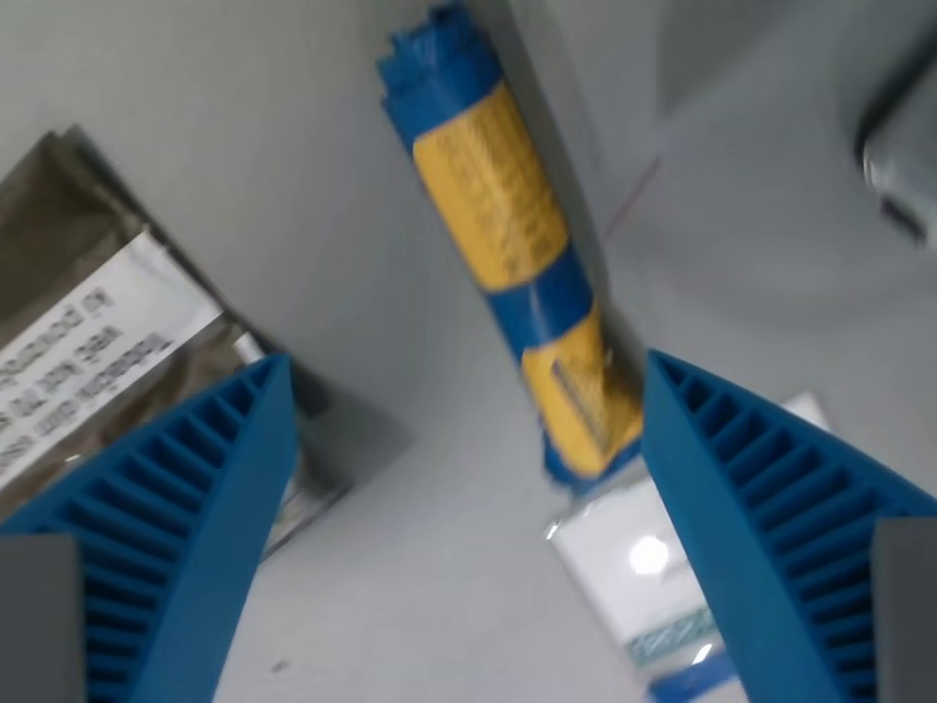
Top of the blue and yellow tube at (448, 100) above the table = 1.3 in
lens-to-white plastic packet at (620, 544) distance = 13.0 in
